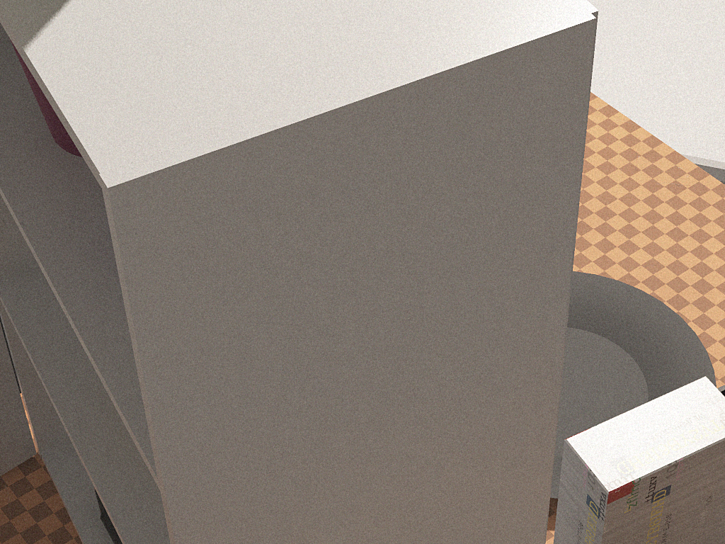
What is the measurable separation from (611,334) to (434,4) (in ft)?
1.811

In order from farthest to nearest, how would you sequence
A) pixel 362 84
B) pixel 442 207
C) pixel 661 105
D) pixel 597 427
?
pixel 661 105, pixel 597 427, pixel 442 207, pixel 362 84

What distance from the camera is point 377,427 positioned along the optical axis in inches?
24.10

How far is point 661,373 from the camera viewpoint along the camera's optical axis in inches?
40.06

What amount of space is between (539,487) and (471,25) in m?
0.258

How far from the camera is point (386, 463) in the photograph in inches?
24.85

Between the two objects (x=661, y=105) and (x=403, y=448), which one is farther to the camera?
(x=661, y=105)

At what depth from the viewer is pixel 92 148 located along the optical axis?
0.482 metres

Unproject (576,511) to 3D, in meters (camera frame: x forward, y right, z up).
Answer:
(0.784, 0.108, -0.121)

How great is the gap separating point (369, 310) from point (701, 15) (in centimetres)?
166.2

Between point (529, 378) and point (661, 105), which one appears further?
point (661, 105)

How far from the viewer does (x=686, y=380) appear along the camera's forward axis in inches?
39.65

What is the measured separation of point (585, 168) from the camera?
1176mm

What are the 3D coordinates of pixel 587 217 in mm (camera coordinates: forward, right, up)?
(1138, 165, 40)

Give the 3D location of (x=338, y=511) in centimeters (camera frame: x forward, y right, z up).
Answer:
(63.6, -1.0, -9.8)

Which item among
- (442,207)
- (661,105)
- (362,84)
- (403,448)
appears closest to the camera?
(362,84)

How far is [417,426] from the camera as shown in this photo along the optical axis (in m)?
0.625

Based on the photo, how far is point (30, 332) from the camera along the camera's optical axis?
2.784ft

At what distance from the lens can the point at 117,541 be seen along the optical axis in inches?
36.26

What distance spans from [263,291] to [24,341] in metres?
0.349

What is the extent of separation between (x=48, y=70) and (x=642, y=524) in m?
0.411

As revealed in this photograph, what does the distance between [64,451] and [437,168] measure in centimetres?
52.4

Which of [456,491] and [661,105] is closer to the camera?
[456,491]
